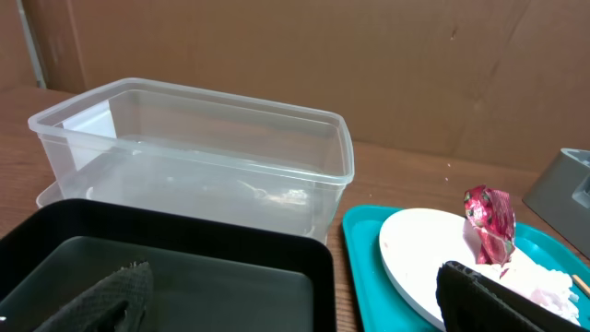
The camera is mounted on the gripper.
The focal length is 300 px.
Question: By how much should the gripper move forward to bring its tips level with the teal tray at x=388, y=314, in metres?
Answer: Estimated 0.118 m.

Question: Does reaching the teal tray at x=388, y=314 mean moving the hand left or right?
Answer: Right for the teal tray at x=388, y=314.

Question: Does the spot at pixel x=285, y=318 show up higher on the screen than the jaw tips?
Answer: No.

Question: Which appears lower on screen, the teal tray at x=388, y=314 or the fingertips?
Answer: In the image, the teal tray at x=388, y=314 appears lower than the fingertips.

